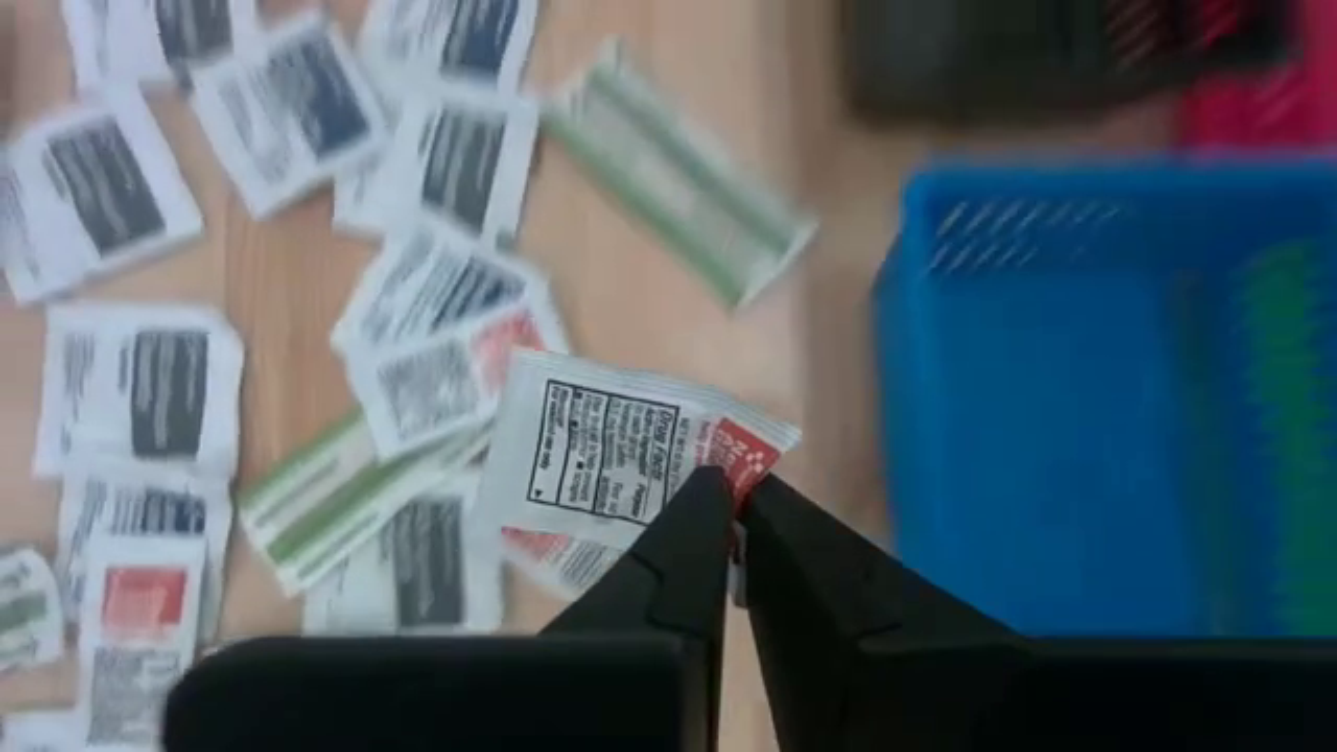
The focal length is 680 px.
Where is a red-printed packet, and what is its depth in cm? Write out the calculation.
Pixel: (147, 571)
Edge pixels: (80, 637), (194, 650)
Apparent span = √((194 − 80)² + (650 − 637)²) = 115 px
Physical span ≈ 3.2 cm
Distance from the camera = focal length × physical span / apparent span = 680 × 3.2 / 115 = 18.9 cm
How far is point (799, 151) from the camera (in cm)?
21.4
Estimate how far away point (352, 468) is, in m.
0.197
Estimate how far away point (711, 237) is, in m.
0.209
